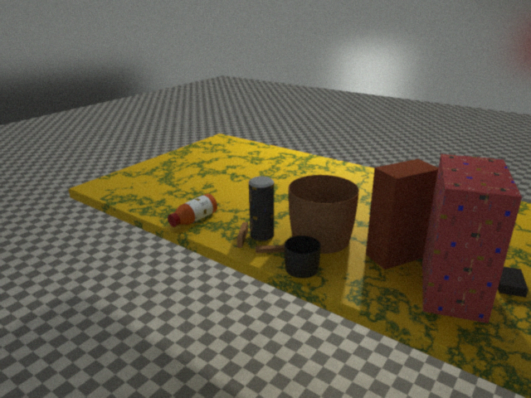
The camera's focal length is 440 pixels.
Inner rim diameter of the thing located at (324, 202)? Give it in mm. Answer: 142
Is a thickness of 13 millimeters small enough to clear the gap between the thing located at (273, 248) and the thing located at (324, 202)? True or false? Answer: true
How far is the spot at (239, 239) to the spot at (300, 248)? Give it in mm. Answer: 132
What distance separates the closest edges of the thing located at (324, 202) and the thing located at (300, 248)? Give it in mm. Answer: 20
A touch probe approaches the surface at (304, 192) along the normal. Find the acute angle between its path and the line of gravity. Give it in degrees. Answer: 87
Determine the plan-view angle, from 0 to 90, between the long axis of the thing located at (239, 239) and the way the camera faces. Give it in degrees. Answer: 8
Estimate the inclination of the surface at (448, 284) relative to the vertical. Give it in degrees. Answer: 0
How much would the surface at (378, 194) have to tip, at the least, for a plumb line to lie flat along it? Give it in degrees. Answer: 0
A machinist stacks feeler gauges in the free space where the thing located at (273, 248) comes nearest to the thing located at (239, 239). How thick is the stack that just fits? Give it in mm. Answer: 29
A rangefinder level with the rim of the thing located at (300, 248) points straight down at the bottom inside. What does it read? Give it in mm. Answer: 52
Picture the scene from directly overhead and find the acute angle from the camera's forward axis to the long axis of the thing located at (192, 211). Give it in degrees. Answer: 41
